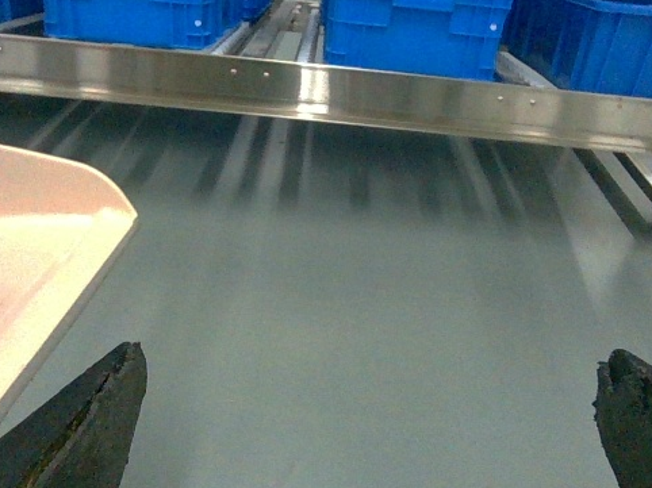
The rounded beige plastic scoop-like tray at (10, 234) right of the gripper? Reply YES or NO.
NO.
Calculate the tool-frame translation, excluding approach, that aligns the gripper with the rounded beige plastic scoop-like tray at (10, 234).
Left: 0.175 metres, down: 0.082 metres.
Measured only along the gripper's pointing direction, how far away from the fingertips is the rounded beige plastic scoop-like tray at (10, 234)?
0.172 metres.
